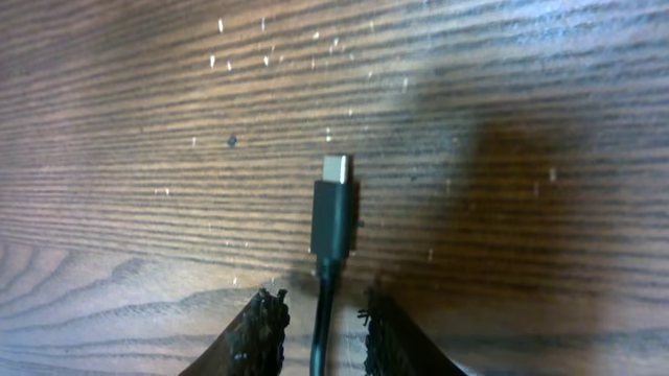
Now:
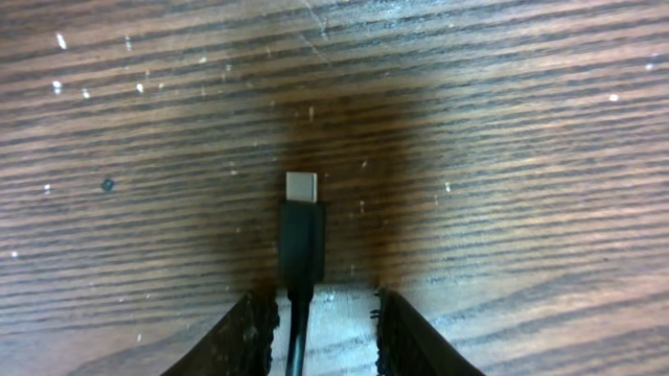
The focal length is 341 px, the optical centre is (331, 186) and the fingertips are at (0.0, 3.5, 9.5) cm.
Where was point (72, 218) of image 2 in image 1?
[205, 167]
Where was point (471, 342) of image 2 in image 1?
out of view
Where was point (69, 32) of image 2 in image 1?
[226, 18]
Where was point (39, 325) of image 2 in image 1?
[173, 251]
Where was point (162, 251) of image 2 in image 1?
[262, 205]
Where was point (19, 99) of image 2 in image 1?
[189, 71]
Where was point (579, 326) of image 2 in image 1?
out of view
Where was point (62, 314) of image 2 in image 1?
[187, 246]
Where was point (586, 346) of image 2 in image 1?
out of view
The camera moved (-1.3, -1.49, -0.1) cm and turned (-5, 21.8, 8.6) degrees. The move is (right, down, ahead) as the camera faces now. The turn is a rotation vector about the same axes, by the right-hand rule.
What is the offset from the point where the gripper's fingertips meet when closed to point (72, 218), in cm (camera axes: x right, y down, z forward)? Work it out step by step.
In image 1: (205, 167)
Lens distortion: small
With the camera's turn undone = (205, 167) rotated by (5, -21.8, -8.6) degrees = (17, 164)
Parallax in x = 17 - 72 = -55 px
Pixels from centre = 17 - 331 = -314 px
Depth = (focal length * move right - pixels from centre * move ahead) / parallax = (341 * (-1.3) - (-314) * (-0.1)) / (-55) = (-443.3 - 31.4) / (-55) = -474.7 / (-55) = 8.6 cm
Right of the camera = (x - centre x) * depth / focal length = (72 - 331) * 8.6 / 341 = -6.5 cm
Down from the camera = (y - centre y) * depth / focal length = (218 - 186) * 8.6 / 341 = 0.8 cm
Offset = (right, down, depth) - fingertips = (-6.5, 0.8, 8.6) - (0.0, 3.5, 9.5) = (-6.5, -2.7, -0.9) cm
Between the fingers? no
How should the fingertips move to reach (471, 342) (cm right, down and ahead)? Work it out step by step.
In image 1: out of view, so can't triangulate
Estimated depth ≈ 10.0 cm
Right of the camera = (x - centre x) * depth / focal length = (471 - 331) * 10.0 / 341 = 4.1 cm
Down from the camera = (y - centre y) * depth / focal length = (342 - 186) * 10.0 / 341 = 4.6 cm
Offset = (right, down, depth) - fingertips = (4.1, 4.6, 10.0) - (0.0, 3.5, 9.5) = (4.1, 1.1, 0.5) cm
Between the fingers? maybe
